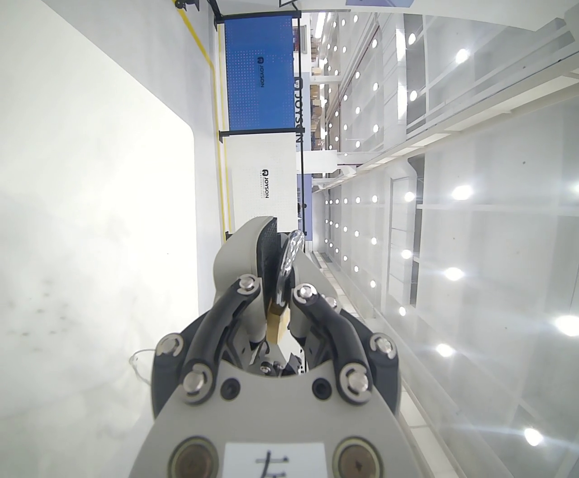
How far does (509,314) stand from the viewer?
429.8 cm

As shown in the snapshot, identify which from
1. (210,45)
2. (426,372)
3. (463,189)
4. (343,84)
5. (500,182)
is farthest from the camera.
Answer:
(343,84)

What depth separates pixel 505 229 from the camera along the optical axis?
4.303m

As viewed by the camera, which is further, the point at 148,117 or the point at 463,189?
the point at 463,189

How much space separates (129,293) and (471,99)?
6799 mm

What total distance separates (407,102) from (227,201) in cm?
657.1

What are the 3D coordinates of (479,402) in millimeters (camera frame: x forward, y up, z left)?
(4846, -4049, -4911)

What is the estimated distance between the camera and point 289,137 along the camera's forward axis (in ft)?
9.290

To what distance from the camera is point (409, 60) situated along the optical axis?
5.888 metres

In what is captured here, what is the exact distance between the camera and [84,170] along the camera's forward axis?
0.844ft

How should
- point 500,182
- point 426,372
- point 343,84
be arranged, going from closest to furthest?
1. point 500,182
2. point 426,372
3. point 343,84

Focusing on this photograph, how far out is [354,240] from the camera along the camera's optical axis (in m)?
9.575

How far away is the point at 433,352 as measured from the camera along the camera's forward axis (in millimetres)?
6206

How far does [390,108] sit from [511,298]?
604.1 cm

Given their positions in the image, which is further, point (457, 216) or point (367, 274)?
point (367, 274)

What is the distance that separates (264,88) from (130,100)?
9.661ft

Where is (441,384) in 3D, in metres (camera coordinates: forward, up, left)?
(5.935, -4.223, -4.656)

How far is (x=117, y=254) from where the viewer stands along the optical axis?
1.039ft

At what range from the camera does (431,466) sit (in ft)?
17.139

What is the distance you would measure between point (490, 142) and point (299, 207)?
478.4cm

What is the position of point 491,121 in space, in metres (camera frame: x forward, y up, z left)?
(4.332, 2.570, -4.559)

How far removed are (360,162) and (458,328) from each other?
6.183m
